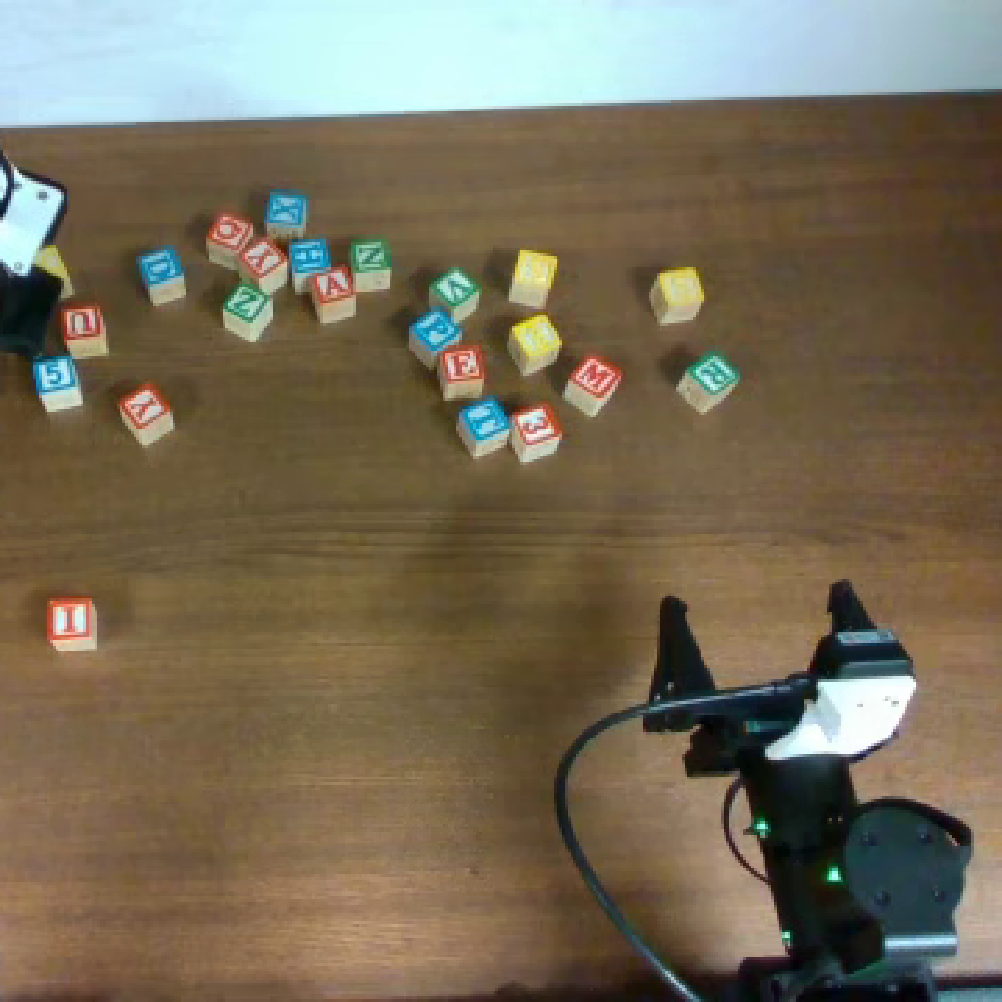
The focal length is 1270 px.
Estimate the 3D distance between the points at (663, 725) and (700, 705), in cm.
3.4
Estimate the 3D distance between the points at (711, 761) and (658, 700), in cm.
4.8
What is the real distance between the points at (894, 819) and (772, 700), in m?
0.11
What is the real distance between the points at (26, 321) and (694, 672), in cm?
52.7
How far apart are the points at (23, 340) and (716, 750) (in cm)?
55.3
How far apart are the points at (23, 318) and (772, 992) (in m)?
0.65
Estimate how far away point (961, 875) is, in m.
0.60
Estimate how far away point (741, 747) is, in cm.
70.5
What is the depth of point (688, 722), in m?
0.72
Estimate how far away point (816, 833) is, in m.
0.68
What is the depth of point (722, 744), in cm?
69.9
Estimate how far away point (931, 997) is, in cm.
64.6
